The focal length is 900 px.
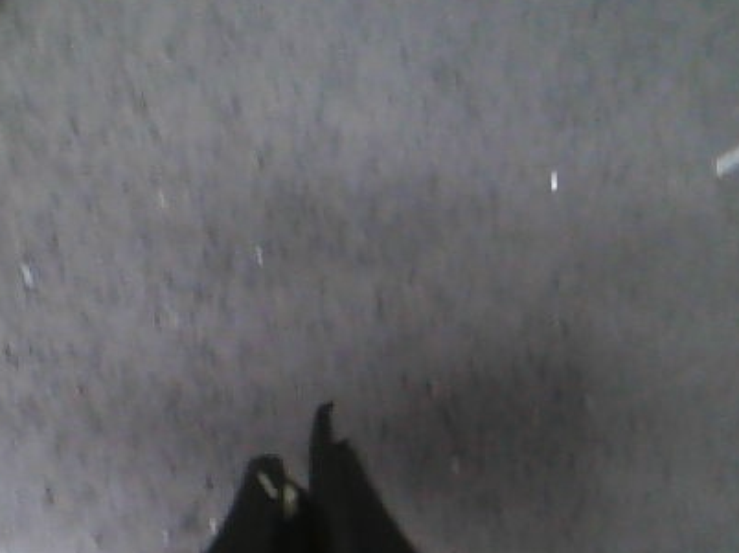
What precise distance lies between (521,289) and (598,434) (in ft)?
0.20

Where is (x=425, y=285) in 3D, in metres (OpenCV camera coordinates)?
(0.021, 0.003, 0.347)

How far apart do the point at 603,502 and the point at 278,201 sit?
16.5 centimetres

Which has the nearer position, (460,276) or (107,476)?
(107,476)

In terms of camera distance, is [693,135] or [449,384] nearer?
[449,384]

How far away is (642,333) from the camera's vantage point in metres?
0.36

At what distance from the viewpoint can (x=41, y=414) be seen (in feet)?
1.01

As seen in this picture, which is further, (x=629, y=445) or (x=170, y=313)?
(x=629, y=445)

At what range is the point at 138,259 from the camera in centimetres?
32.5

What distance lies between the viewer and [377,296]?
342 mm

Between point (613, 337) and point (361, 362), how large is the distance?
100 mm

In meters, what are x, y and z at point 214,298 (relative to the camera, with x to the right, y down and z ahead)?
(-0.057, 0.008, 0.328)

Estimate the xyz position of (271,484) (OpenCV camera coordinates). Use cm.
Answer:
(-1.2, 2.5, 10.9)

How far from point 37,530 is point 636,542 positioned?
21.5 centimetres

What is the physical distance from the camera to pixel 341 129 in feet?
1.16

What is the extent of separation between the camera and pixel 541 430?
1.136ft

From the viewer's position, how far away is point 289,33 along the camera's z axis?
0.35 metres

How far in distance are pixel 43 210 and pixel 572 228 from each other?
0.665 ft

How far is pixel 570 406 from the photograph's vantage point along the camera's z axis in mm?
351

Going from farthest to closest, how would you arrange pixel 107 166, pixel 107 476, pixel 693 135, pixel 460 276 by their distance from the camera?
pixel 693 135, pixel 460 276, pixel 107 166, pixel 107 476

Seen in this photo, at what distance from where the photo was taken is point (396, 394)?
337 mm

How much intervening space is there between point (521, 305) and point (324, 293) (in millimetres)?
76

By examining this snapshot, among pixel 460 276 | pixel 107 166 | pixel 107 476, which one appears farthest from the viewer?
pixel 460 276
